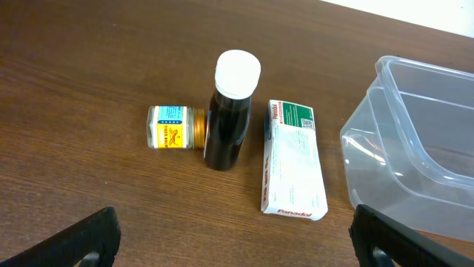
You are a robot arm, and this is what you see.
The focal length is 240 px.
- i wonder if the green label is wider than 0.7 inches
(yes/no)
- Yes.
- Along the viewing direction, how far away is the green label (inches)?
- Close to 10.2 inches.
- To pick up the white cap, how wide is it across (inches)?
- Around 1.1 inches across.
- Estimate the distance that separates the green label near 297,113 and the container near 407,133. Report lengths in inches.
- Somewhere around 4.2 inches.
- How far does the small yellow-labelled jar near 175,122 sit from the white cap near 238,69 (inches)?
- Somewhere around 3.2 inches.
